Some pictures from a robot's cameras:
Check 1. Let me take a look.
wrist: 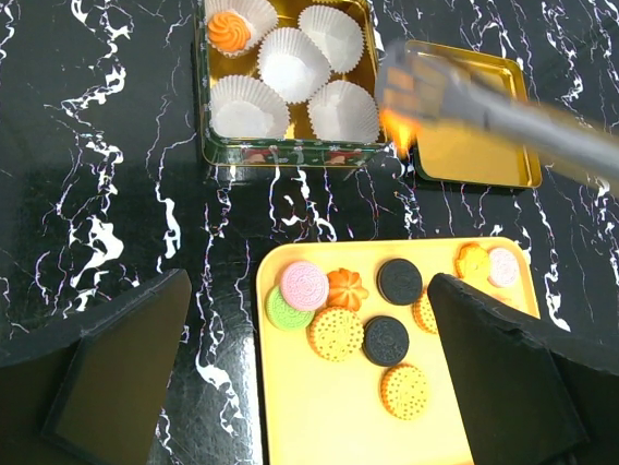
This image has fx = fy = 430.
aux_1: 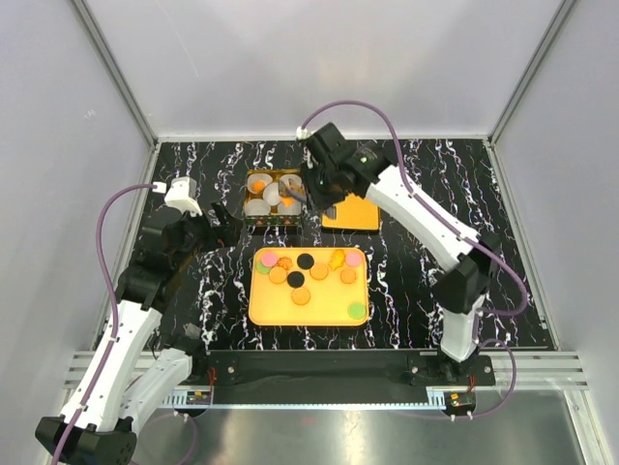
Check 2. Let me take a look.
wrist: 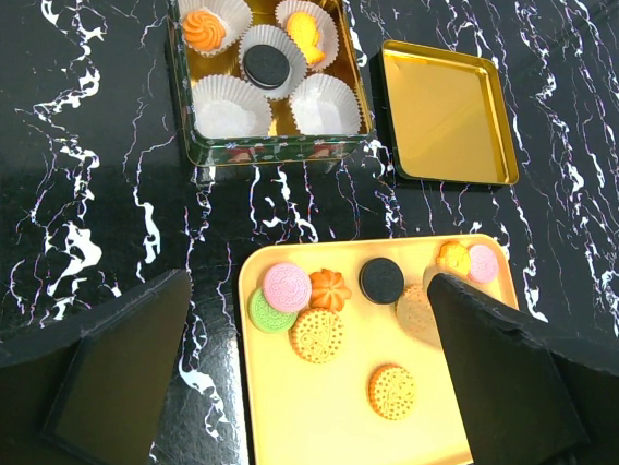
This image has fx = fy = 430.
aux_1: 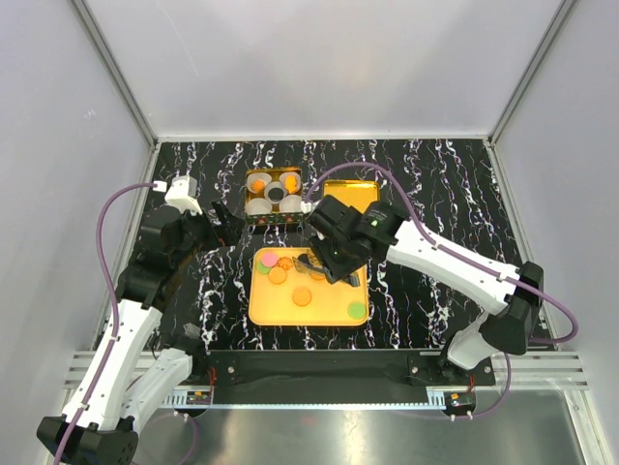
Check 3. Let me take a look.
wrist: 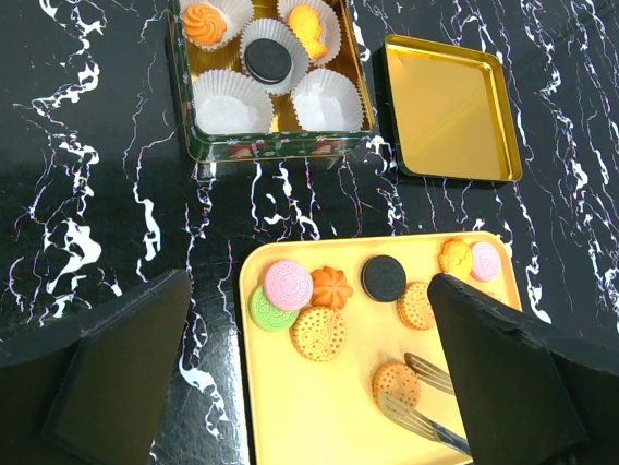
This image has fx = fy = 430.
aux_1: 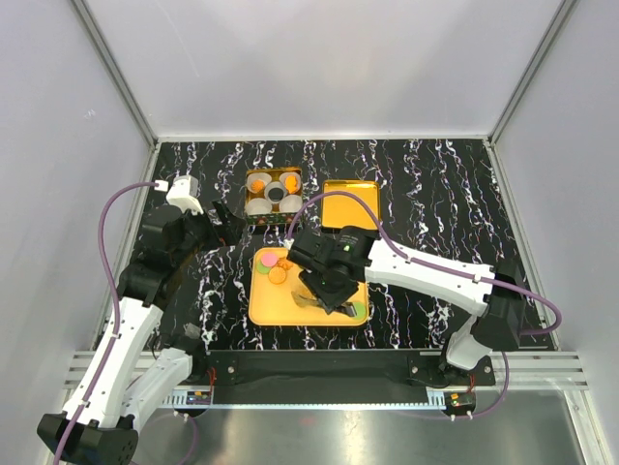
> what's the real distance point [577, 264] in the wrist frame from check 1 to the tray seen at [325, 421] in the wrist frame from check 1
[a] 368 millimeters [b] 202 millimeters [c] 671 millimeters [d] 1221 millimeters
[a] 368 millimeters
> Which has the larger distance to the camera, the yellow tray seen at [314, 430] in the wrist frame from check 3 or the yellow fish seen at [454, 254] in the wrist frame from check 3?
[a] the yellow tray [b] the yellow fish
[b] the yellow fish
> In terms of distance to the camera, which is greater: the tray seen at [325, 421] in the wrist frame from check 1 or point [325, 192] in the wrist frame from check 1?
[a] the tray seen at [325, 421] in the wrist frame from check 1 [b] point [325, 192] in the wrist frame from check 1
[b] point [325, 192] in the wrist frame from check 1
